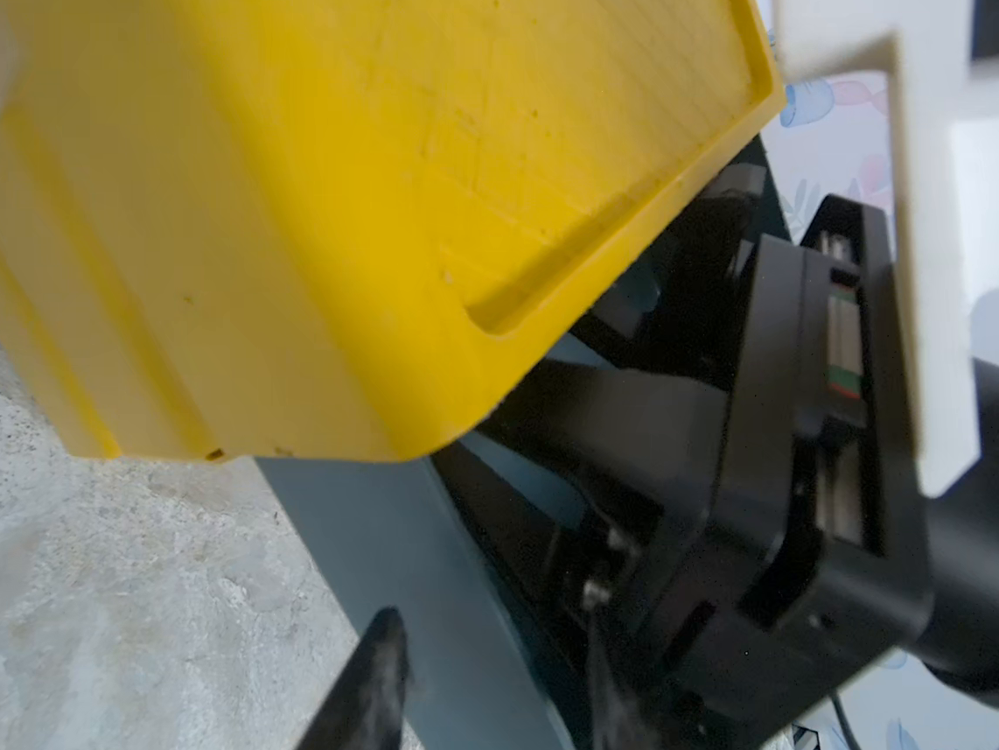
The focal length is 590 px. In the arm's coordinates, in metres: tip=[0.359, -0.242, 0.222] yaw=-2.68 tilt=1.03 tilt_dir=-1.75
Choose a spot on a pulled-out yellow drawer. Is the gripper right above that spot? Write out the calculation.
Pulled-out yellow drawer: at (296, 58)
Going straight down, the gripper lands at: (137, 542)
Error right in the picture: about -0.055 m, after correcting for the viewing angle (in raw pixels, the point is right of the landing spot)
Error up in the picture: about 0.055 m
Picture right, in the arm's axes = (cos(yaw), sin(yaw)) = (cos(-2.68), sin(-2.68)) = (-0.895, -0.445)
Picture up, in the arm's axes = (-sin(yaw), cos(yaw)) = (0.445, -0.895)
Move = error right * picture right + error up * picture up = -0.055 * (-0.895, -0.445) + 0.055 * (0.445, -0.895) = (0.074, -0.025) m
Goal = tip + move = (0.359, -0.242) + (0.074, -0.025) = (0.433, -0.267) m
Length of the move = sqrt(0.074^2 + (-0.025)^2) = 0.078 m
Lined up (within 0.02 m)? 0.078 >= 0.02, so no
